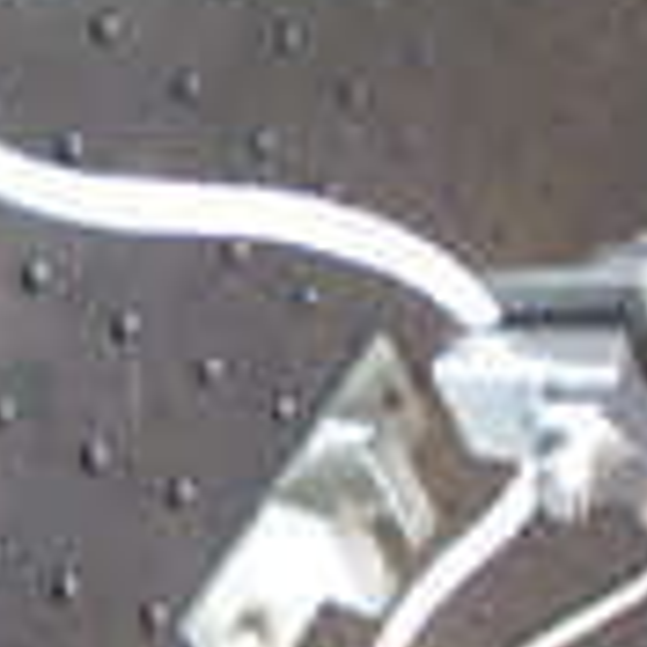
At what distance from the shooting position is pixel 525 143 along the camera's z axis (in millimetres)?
277

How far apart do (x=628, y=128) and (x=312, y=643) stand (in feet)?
0.74

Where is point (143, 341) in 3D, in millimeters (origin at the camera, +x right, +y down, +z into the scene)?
(-43, 3, 183)

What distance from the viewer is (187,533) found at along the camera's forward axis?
189 millimetres

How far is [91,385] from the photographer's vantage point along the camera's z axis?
0.572ft

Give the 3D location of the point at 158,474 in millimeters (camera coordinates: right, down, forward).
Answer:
(-40, 28, 184)

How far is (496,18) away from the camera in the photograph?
0.881 ft

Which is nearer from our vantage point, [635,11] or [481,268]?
[481,268]

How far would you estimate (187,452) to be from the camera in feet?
0.62

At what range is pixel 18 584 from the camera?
0.531 feet

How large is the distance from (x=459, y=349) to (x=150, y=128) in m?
0.09

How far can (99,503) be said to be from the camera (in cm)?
17.5

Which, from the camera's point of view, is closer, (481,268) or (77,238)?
(77,238)

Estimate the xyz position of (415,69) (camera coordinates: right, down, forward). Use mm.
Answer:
(29, -61, 241)

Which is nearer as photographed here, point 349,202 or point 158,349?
point 158,349

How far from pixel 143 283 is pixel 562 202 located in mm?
176

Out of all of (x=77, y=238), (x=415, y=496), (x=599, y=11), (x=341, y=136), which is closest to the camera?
(x=77, y=238)

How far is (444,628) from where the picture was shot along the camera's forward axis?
246 millimetres

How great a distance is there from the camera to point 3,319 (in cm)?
16.2

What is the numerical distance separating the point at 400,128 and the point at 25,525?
0.14 metres

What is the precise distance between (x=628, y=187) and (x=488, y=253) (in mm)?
104

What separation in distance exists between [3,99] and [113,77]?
0.03 meters

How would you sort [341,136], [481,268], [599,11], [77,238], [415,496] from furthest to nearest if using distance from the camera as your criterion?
[599,11]
[481,268]
[341,136]
[415,496]
[77,238]
